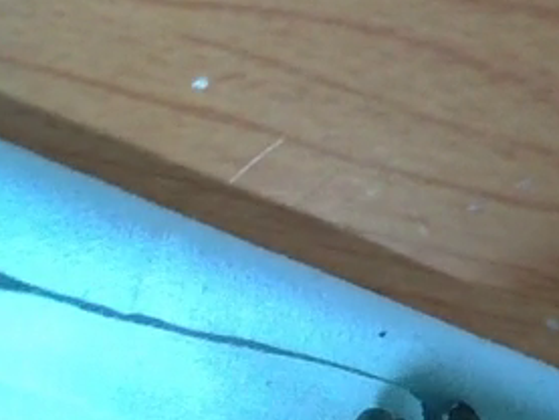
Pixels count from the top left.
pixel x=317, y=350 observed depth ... 3.9 inches.
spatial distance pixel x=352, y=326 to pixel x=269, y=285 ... 0.5 inches.
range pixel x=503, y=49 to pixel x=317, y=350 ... 1.7 inches.
